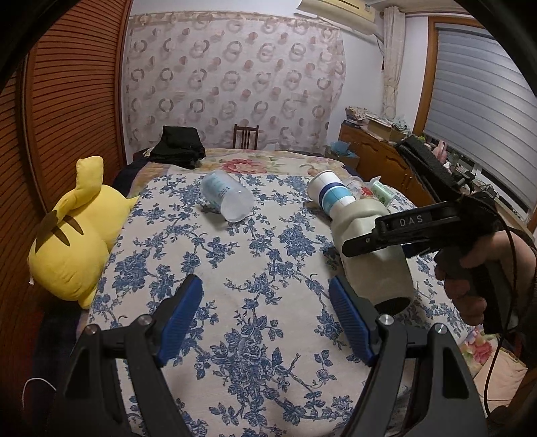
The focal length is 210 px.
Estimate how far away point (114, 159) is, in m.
0.88
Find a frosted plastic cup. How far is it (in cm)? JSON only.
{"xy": [234, 201], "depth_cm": 29.3}
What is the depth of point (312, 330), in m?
0.19
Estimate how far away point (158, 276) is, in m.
0.21
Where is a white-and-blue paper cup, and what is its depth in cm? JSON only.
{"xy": [327, 190], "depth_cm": 33.8}
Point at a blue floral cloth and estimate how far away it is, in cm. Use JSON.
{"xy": [265, 363], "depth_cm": 15.4}
